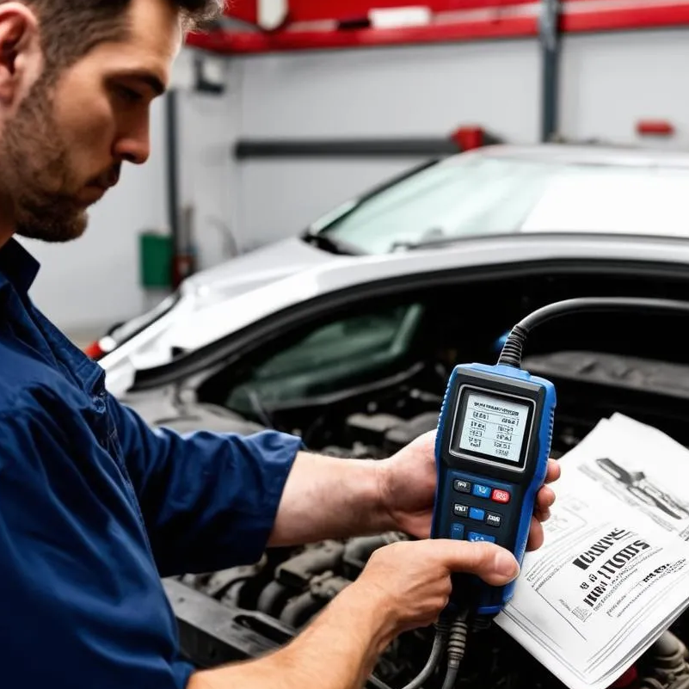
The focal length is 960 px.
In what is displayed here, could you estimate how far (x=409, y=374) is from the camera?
1.92 metres

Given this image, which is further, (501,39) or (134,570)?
(501,39)

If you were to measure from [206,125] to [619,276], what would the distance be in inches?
181

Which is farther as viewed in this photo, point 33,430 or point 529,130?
point 529,130

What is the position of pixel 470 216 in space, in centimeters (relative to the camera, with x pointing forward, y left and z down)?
(198, -26, -26)

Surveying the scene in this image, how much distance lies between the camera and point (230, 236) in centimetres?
590

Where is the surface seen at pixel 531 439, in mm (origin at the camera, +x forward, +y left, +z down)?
(974, -190, 97)

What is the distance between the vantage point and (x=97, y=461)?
77 cm

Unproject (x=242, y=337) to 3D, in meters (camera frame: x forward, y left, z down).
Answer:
(1.74, 0.18, -0.01)

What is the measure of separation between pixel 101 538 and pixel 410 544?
0.31 metres

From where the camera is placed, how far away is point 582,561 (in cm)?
106

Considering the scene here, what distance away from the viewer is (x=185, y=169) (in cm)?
560

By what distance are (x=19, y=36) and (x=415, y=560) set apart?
560 millimetres

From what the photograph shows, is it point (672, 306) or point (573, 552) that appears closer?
point (573, 552)

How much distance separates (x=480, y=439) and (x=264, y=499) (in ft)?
0.95

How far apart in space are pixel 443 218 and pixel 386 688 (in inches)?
50.1

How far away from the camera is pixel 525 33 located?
15.2 ft

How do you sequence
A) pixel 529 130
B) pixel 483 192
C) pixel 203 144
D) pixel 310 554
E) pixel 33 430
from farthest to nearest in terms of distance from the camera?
pixel 203 144 > pixel 529 130 > pixel 483 192 > pixel 310 554 > pixel 33 430

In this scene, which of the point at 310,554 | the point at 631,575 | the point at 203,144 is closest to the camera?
the point at 631,575

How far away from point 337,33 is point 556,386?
402cm

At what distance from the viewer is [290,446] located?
1.20m

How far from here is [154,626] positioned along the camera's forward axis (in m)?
0.72

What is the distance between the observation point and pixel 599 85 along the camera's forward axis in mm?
4526
